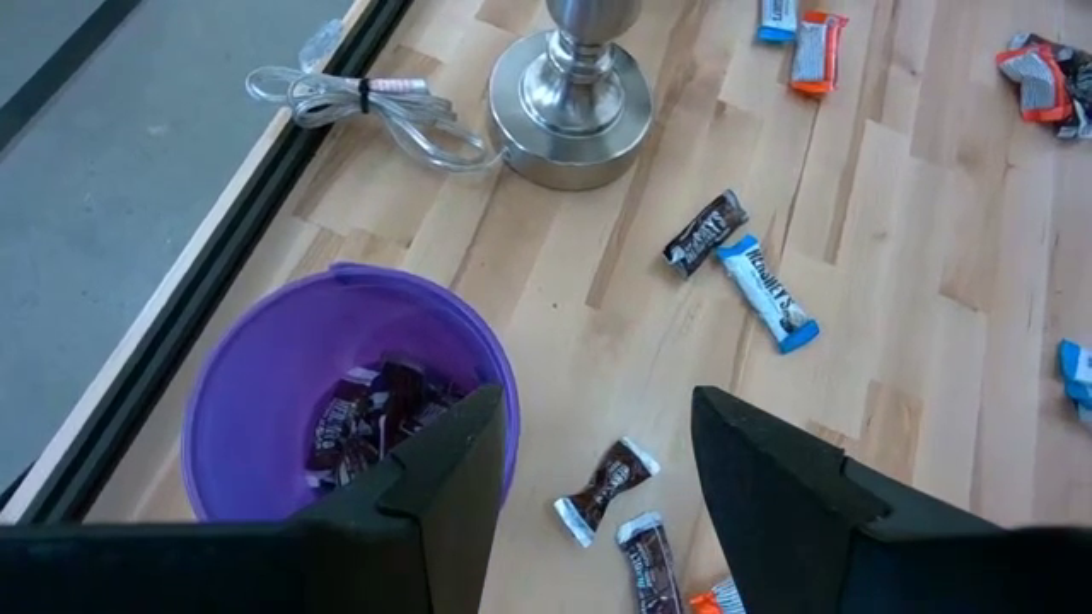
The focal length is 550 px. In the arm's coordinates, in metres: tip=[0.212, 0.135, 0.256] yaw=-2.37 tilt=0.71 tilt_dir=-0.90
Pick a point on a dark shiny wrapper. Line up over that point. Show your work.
Dark shiny wrapper: at (722, 215)
Going straight down, the gripper lands at: (533, 483)
Error right in the image ≈ 0.140 m
Error up in the image ≈ 0.196 m
Image right, in the arm's axes = (cos(yaw), sin(yaw)) = (cos(-2.37), sin(-2.37)) = (-0.717, -0.697)
Image up, in the arm's axes = (-sin(yaw), cos(yaw)) = (0.697, -0.717)
Move = error right * image right + error up * image up = 0.140 * (-0.717, -0.697) + 0.196 * (0.697, -0.717) = (0.036, -0.238) m
New position = tip + move = (0.212, 0.135) + (0.036, -0.238) = (0.248, -0.103) m
Length of the move = sqrt(0.036^2 + (-0.238)^2) = 0.241 m
Lined up to begin with (within 0.02 m)? 0.241 >= 0.02, so no
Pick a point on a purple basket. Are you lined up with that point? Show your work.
Purple basket: at (359, 312)
Going straight down, the gripper lands at: (533, 483)
Error right in the image ≈ -0.101 m
Error up in the image ≈ 0.084 m
Image right, in the arm's axes = (cos(yaw), sin(yaw)) = (cos(-2.37), sin(-2.37)) = (-0.717, -0.697)
Image up, in the arm's axes = (-sin(yaw), cos(yaw)) = (0.697, -0.717)
Move = error right * image right + error up * image up = -0.101 * (-0.717, -0.697) + 0.084 * (0.697, -0.717) = (0.131, 0.010) m
New position = tip + move = (0.212, 0.135) + (0.131, 0.010) = (0.343, 0.145) m
Length of the move = sqrt(0.131^2 + 0.010^2) = 0.131 m
Lined up (within 0.02 m)? 0.131 >= 0.02, so no
